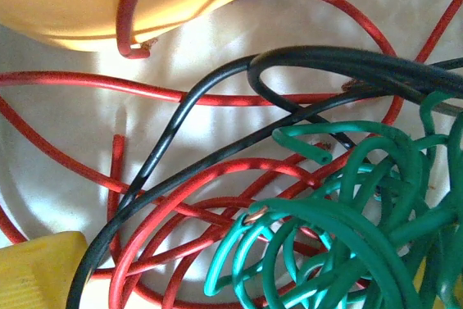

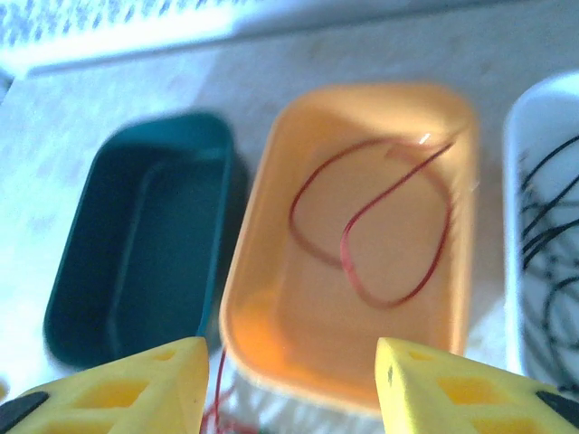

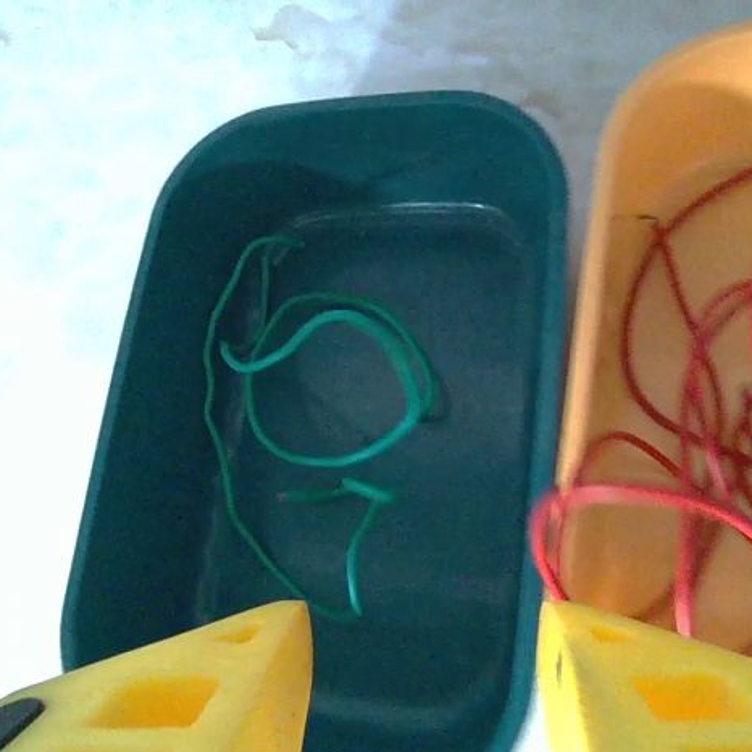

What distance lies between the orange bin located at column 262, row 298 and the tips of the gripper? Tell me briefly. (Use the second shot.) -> Estimated at 210 mm.
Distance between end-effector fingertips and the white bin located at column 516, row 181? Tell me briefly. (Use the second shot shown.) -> Around 212 mm to the white bin located at column 516, row 181.
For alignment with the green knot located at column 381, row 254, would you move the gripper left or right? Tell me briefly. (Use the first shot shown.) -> Right, judging by the image.
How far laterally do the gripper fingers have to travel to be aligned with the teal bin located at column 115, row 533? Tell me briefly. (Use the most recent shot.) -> Something like 112 mm to the left.
